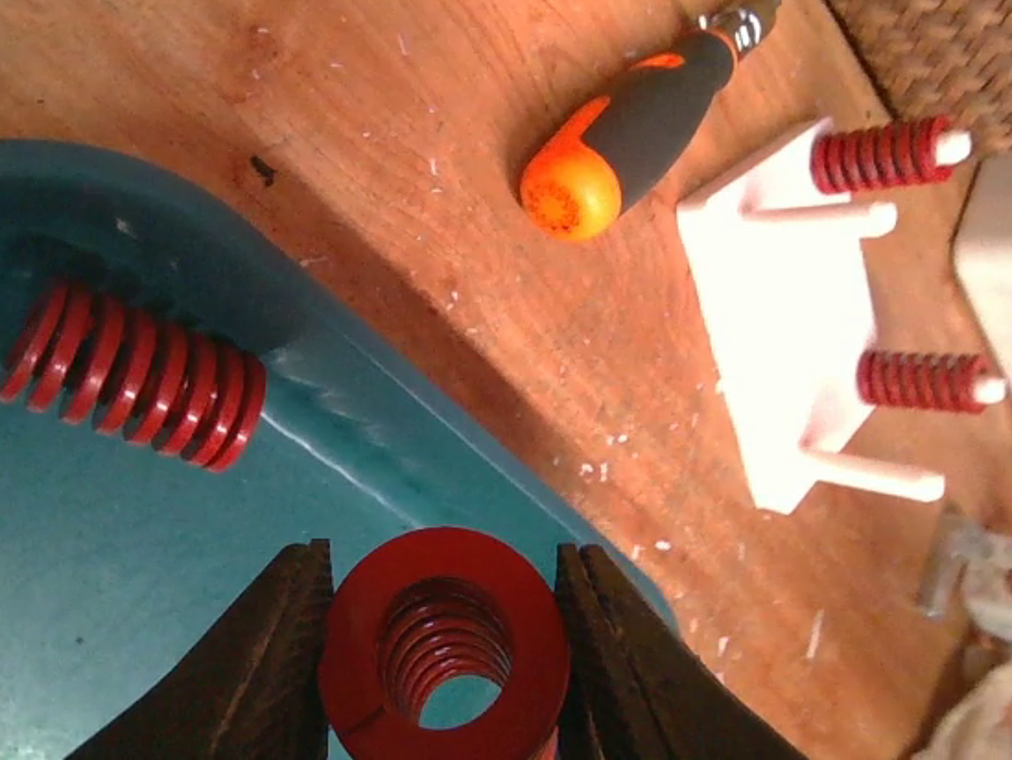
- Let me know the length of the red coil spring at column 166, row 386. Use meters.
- 0.051 m
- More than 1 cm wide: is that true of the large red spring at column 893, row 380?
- yes
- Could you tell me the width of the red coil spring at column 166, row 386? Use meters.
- 0.024 m
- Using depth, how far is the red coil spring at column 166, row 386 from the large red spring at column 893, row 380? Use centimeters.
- 35.6 cm
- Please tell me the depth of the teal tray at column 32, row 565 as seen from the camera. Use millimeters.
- 166 mm
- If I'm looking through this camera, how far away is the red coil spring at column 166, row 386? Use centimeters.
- 15.3 cm
